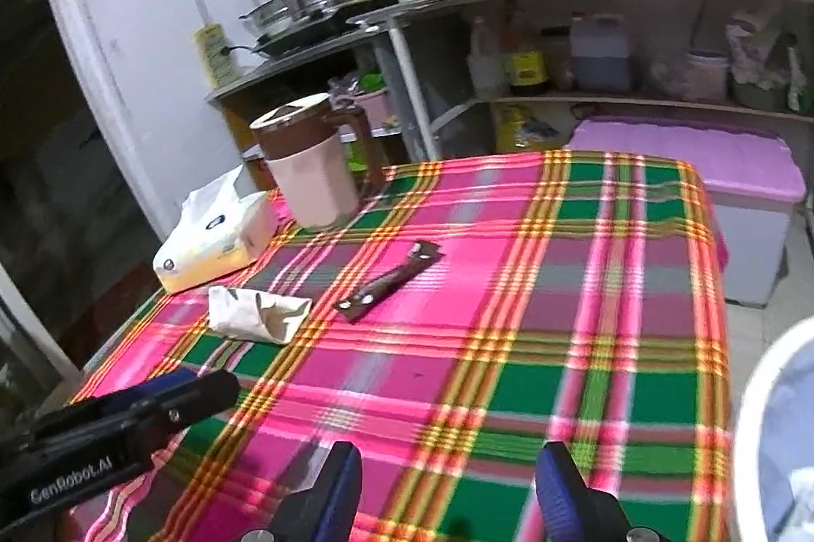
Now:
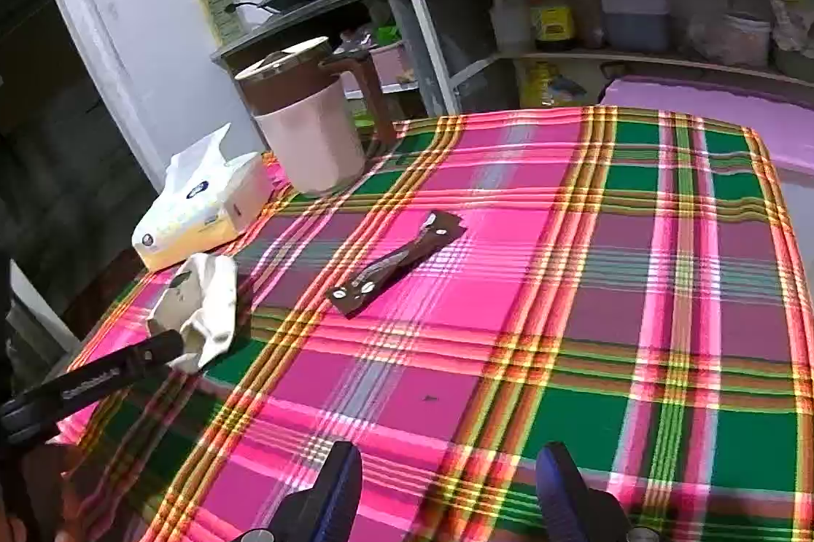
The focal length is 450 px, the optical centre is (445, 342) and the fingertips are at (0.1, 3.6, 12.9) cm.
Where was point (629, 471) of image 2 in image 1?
[564, 414]
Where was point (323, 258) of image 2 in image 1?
[328, 279]
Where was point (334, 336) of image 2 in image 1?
[341, 337]
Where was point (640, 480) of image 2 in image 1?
[573, 420]
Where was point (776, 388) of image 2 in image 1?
[682, 355]
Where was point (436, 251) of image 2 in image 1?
[420, 272]
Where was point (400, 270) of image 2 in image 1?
[392, 287]
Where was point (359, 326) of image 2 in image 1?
[361, 328]
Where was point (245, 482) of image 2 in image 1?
[272, 446]
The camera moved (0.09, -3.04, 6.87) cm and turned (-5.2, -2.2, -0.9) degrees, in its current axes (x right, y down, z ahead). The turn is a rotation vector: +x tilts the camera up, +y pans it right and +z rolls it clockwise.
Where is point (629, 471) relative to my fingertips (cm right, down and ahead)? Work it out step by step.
Match in image 1: (564, 414)
Lens distortion: too large to triangulate
Depth ~ 15.5 cm
Right of the camera ~ 6.9 cm
Down from the camera ~ 4.9 cm
From the fingertips = (right, down, depth) - fingertips = (6.9, 4.9, 15.5) - (0.1, 3.6, 12.9) = (6.8, 1.3, 2.6) cm
Would closing now pinch that exact spot? no
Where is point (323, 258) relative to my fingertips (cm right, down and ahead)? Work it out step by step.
Match in image 1: (328, 279)
Lens distortion: small
Corrected for the turn = (328, 279) rotated by (5.2, 2.2, 0.9) degrees = (346, 236)
Parallax in x = 346 - 323 = 23 px
Pixels from centre = 346 - 445 = -99 px
Depth = (focal length * move right - pixels from centre * move ahead) / parallax = (450 * 0.09 - (-99) * 6.87) / 23 = (40.5 - (-680.13)) / 23 = 720.63 / 23 = 31.3 cm
Right of the camera ~ -8.8 cm
Down from the camera ~ -6.1 cm
From the fingertips = (right, down, depth) - fingertips = (-8.8, -6.1, 31.3) - (0.1, 3.6, 12.9) = (-8.9, -9.7, 18.4) cm
Would closing now pinch that exact spot? no
